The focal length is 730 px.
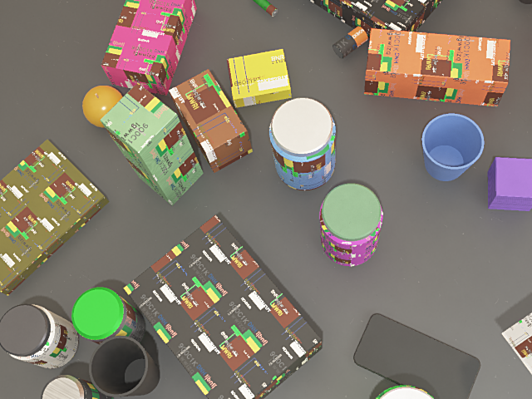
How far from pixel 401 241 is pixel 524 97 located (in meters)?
0.293

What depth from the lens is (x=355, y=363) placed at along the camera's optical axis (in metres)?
0.972

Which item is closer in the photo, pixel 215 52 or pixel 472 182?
pixel 472 182

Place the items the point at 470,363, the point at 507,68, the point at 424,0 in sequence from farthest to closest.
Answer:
1. the point at 424,0
2. the point at 507,68
3. the point at 470,363

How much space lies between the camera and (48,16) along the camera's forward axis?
1204 millimetres

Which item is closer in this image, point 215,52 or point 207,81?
point 207,81

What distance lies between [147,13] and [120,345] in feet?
1.669

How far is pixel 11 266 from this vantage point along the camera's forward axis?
3.396 ft

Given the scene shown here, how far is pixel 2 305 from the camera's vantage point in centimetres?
104.2

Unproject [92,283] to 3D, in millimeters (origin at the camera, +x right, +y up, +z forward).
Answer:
(-249, -120, 1042)

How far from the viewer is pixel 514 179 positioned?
0.981 meters

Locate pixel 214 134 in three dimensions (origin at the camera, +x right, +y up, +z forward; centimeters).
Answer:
(-7.3, 9.2, 102.1)

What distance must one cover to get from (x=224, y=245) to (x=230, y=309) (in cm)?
8.6

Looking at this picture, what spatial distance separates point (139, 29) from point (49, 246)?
353 mm

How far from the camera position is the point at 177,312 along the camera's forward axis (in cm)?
93.1

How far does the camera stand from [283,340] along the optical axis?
2.975 ft

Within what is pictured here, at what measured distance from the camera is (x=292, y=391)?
0.967 metres

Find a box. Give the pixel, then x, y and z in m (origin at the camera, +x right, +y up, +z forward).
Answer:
(258, 78), at (-0.011, 0.183, 1.098)
